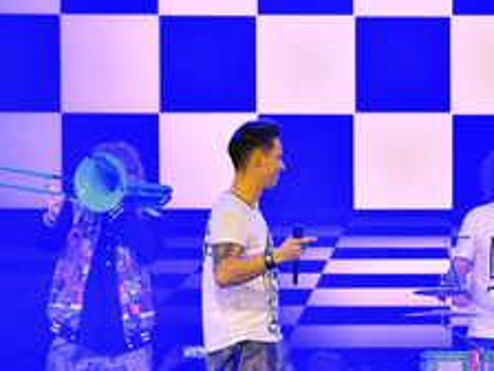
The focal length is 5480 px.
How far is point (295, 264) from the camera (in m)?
22.277
